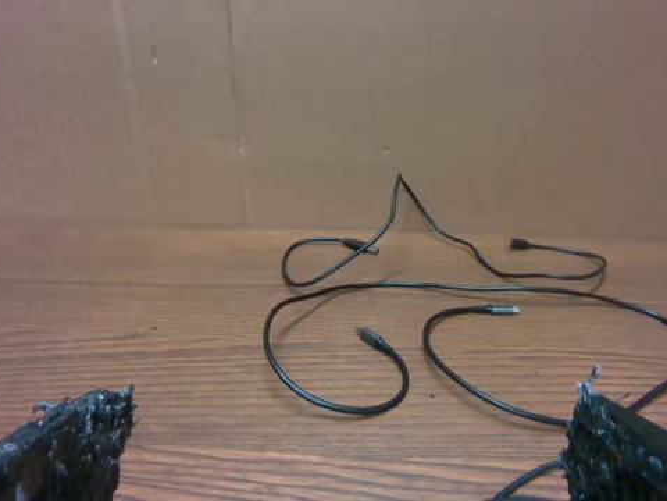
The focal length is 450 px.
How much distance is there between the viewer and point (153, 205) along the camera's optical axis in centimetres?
64.7

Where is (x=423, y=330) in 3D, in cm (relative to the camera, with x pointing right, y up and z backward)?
(8.3, -7.4, -41.4)

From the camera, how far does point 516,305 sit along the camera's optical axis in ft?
1.492

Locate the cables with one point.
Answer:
(441, 284)

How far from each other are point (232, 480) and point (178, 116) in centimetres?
46.3

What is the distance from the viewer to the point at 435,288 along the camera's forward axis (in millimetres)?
486

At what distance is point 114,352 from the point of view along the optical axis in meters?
0.399

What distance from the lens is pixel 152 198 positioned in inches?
25.29

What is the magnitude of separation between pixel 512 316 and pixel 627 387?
116mm

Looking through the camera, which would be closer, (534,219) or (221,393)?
(221,393)

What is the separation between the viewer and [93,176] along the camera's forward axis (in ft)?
2.095

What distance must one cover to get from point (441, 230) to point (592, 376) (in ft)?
0.961

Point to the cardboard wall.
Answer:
(539, 96)

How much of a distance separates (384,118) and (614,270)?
334 mm

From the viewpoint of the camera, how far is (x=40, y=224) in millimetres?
663

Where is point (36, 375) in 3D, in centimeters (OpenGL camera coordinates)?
(-24.1, -10.1, -37.6)

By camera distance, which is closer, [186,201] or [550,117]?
[550,117]

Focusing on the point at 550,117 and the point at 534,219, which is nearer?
the point at 550,117

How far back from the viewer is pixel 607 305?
17.77 inches
